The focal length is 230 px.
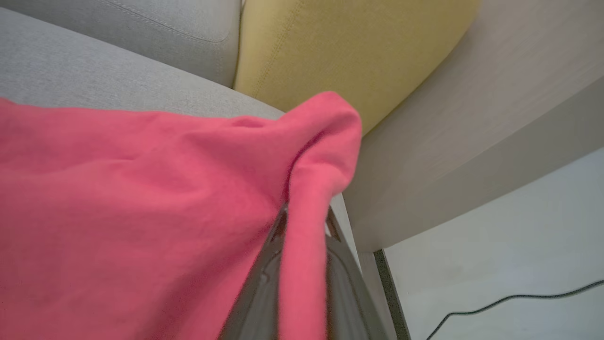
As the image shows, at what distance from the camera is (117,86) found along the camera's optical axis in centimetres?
22.8

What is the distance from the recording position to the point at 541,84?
0.295 m

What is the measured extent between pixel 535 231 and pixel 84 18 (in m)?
0.920

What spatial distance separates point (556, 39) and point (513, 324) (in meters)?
0.537

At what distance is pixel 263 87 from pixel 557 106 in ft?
1.421

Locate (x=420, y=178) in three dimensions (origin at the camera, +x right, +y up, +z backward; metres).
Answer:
(0.220, 0.019, -0.431)

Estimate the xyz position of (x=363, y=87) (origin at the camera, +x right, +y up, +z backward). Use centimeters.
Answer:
(11.4, 18.8, -43.1)

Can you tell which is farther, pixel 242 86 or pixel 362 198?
pixel 362 198

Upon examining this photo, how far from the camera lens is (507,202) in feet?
1.742

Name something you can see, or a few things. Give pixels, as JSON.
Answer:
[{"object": "garment", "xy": [141, 189]}]

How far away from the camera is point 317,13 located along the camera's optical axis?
0.329m

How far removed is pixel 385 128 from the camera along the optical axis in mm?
516

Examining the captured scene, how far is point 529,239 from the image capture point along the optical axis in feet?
1.624

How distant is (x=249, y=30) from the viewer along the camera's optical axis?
1.500 ft

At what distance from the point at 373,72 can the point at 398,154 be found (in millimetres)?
167

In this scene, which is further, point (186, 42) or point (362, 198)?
point (362, 198)

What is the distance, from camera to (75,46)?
233 millimetres

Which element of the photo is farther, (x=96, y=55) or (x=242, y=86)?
(x=242, y=86)
